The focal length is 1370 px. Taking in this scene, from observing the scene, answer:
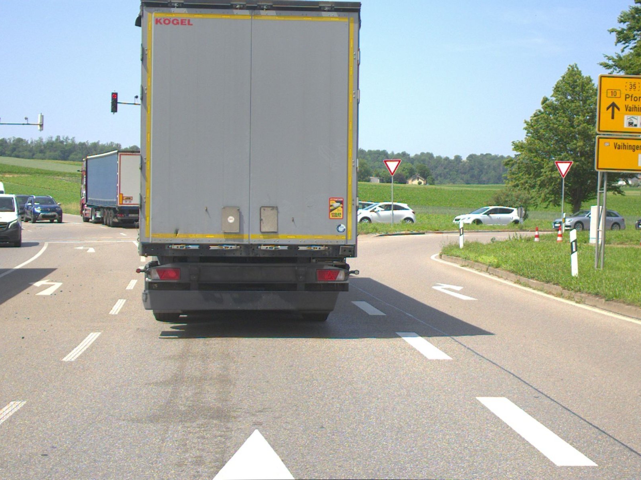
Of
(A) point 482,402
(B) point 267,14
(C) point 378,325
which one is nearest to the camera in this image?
(A) point 482,402

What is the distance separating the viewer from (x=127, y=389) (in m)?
11.8

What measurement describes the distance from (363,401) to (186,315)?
297 inches

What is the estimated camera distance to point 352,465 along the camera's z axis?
8284 mm

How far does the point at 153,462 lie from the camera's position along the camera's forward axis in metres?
8.43

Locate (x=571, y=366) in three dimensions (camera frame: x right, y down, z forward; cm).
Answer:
(253, 127, 1386)

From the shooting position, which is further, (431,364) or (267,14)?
(267,14)

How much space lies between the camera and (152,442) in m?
9.21

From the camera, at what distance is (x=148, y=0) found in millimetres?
15401

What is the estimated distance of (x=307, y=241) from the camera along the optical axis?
15682 mm

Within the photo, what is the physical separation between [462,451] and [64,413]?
317 cm

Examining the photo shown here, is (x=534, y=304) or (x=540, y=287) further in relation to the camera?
(x=540, y=287)

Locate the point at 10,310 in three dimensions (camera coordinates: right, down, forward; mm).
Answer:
(-4490, 1012, 19928)

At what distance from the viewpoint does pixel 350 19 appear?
15587 millimetres

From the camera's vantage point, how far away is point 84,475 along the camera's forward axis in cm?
791

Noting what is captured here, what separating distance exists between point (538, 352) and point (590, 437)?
572 cm

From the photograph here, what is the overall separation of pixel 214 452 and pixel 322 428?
1304mm

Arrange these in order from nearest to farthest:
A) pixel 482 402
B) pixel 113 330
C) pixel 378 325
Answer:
1. pixel 482 402
2. pixel 113 330
3. pixel 378 325

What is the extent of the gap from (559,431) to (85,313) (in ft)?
36.7

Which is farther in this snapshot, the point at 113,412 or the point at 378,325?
the point at 378,325

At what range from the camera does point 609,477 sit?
797cm

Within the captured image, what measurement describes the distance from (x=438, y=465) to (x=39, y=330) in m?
9.42

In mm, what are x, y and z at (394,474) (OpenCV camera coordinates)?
(431, 1364, 8017)
